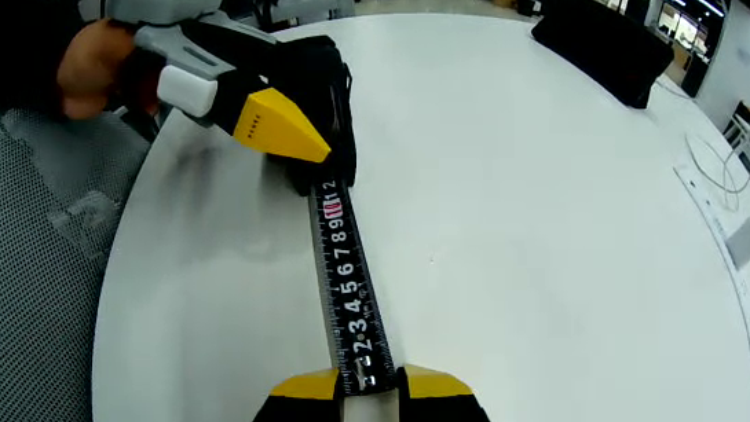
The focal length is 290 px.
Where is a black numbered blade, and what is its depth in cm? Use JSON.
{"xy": [361, 353], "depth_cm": 11.6}
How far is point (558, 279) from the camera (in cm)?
14.0
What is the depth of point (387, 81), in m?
0.261
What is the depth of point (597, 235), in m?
0.152
